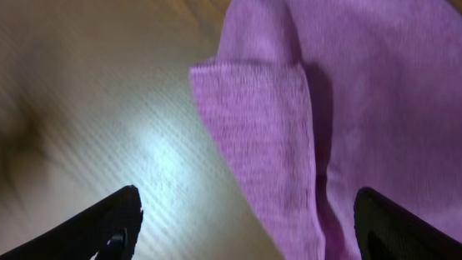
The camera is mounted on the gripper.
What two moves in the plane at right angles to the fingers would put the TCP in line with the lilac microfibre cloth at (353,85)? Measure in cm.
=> 8.2 cm right, 0.2 cm up.
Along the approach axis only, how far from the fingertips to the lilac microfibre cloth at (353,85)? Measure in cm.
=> Around 12.3 cm.
